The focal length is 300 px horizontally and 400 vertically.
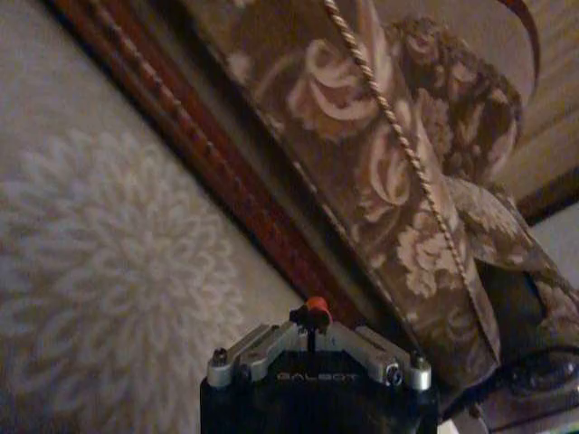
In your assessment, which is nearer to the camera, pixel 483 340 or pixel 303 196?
pixel 303 196

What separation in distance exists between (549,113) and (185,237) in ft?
8.578

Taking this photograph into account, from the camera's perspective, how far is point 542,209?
253.3 cm

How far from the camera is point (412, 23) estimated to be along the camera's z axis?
1.063 meters

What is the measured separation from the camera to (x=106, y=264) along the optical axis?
1.513ft

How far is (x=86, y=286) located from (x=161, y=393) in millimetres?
168

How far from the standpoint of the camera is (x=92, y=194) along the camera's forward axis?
48.1cm

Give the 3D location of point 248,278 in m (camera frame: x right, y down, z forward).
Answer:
(-0.116, 0.111, 0.751)

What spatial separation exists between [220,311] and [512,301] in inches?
38.69

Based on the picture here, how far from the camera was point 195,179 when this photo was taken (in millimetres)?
714

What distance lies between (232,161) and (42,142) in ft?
0.996

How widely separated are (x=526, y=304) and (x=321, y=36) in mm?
1022

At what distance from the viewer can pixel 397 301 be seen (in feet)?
2.245

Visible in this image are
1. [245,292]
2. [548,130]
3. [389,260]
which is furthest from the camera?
[548,130]

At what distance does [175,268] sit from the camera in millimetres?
571

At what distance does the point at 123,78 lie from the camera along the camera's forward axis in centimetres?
51.7

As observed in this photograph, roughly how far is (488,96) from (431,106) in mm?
279

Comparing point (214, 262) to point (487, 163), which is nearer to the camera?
point (214, 262)

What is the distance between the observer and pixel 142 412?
430 mm

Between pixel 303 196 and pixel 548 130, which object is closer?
pixel 303 196

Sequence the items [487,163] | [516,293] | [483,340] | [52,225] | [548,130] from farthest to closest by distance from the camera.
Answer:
[548,130] > [487,163] > [516,293] > [483,340] > [52,225]

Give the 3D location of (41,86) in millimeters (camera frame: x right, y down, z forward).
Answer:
(-409, -162, 472)

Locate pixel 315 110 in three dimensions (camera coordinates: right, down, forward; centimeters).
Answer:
(3.4, -13.2, 47.1)
